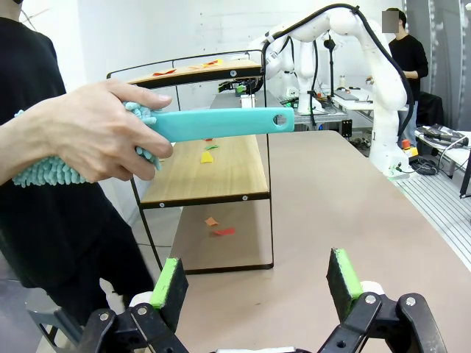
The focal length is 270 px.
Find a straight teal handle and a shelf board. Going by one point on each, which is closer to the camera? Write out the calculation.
Straight teal handle: pixel (188, 125), depth ~ 25.7 cm
Shelf board: pixel (184, 75), depth ~ 30.9 cm
Comparison: 25.7 < 30.9
Closer: straight teal handle
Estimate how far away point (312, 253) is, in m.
0.486
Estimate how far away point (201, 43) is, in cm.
284.9
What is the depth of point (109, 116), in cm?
21.7
